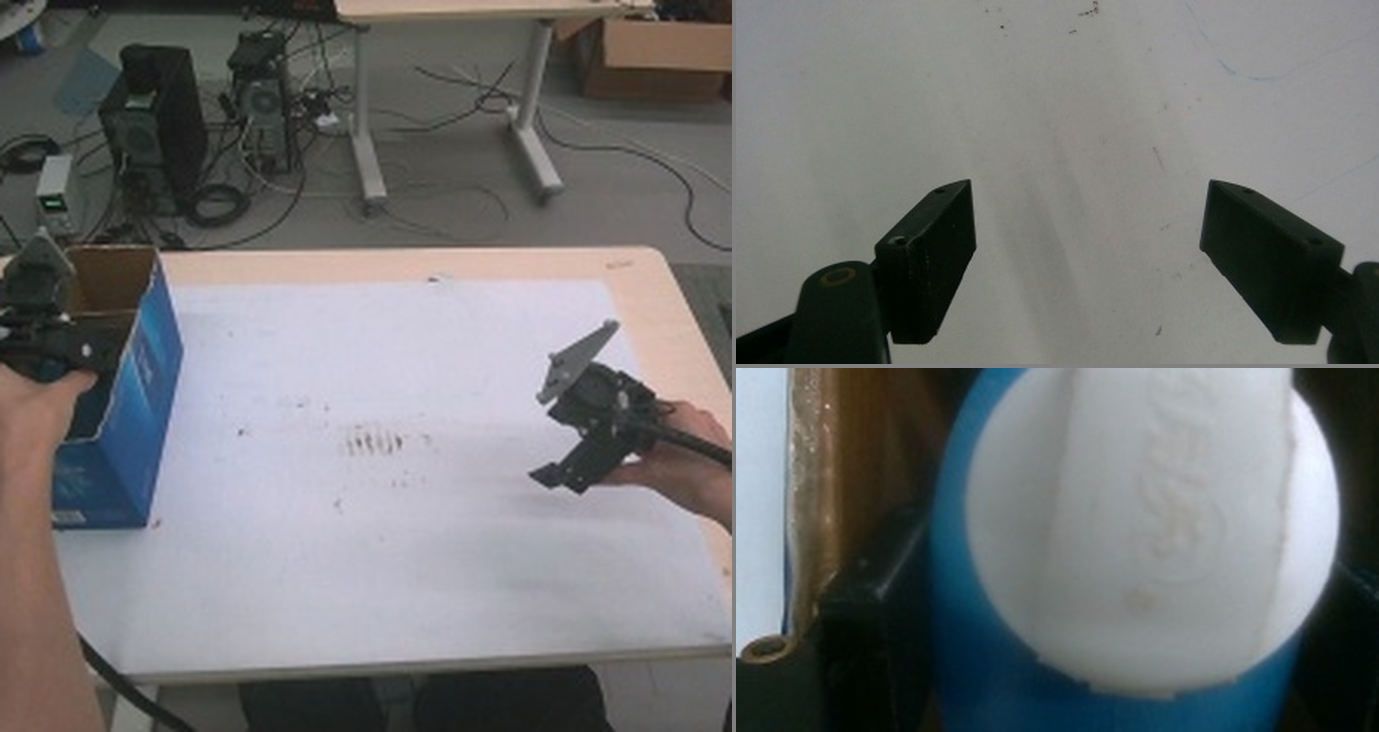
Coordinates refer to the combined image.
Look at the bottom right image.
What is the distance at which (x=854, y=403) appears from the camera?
91 millimetres

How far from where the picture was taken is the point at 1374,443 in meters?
0.106

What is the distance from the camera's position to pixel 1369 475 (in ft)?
0.303

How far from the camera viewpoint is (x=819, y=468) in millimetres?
82

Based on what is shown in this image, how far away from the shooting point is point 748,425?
0.857 feet

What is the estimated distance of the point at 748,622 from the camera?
0.258 m

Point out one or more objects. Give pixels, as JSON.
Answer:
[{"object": "blue bottle", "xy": [1082, 730]}]

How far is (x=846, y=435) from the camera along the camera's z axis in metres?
0.088

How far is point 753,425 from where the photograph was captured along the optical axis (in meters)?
0.261
